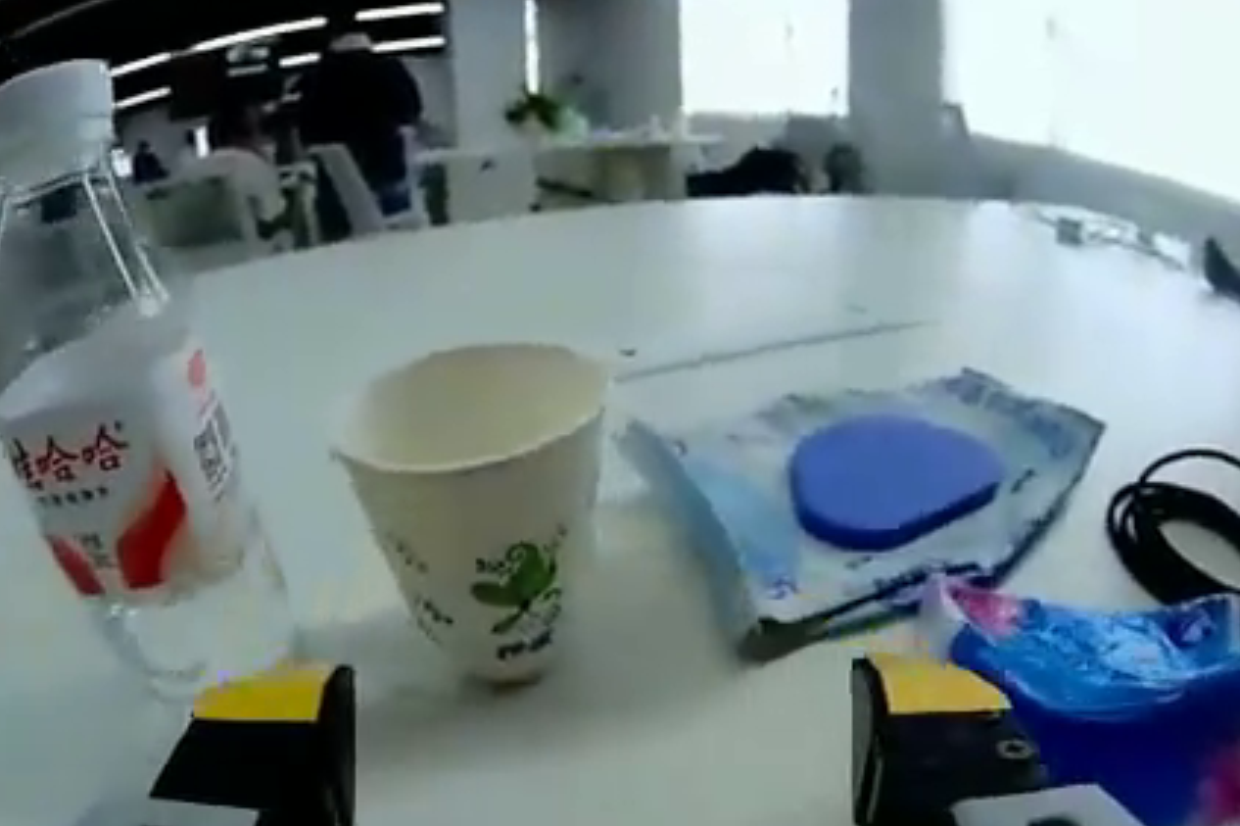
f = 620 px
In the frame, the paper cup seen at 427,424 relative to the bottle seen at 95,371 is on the right.
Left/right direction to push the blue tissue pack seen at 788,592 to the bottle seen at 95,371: left.
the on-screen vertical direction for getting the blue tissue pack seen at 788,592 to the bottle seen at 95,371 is up
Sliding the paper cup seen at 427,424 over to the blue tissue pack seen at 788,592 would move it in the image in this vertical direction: down.
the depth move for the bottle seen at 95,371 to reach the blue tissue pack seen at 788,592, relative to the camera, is farther
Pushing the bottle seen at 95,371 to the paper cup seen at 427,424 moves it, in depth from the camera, farther
